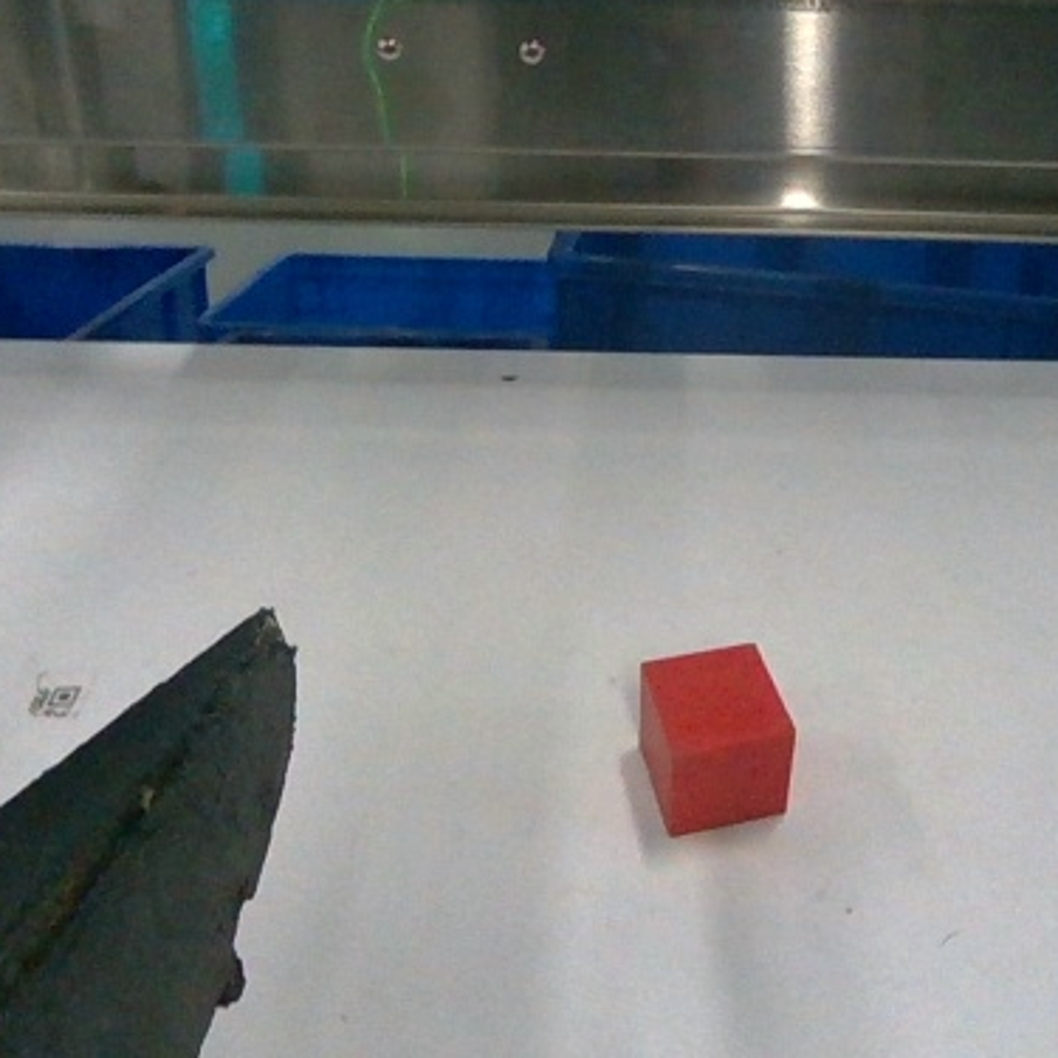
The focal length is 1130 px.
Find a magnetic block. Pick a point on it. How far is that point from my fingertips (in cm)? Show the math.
Where the fingertips would meet: at (762, 665), depth ≈ 10.1 cm
Magnetic block: at (720, 740), depth ≈ 30.1 cm
Ahead = object depth - fingertip depth = 30.1 - 10.1 = 20.0 cm
Right of the fingertips ≈ 0.7 cm
Down from the fingertips ≈ 6.5 cm
Total distance = √(ahead² + right² + down²) = √(20.0² + 0.7² + 6.5²) = 21.0 cm
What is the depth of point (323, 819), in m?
0.32
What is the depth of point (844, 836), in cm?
31.3
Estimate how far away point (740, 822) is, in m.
0.32
